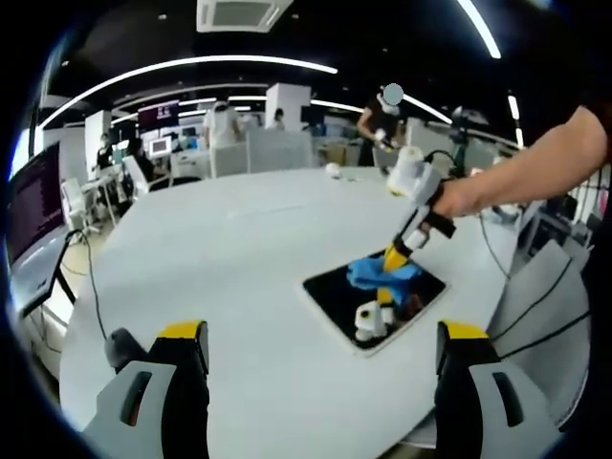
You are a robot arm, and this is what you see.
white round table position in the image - [229, 278]
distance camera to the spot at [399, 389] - 16.7 cm
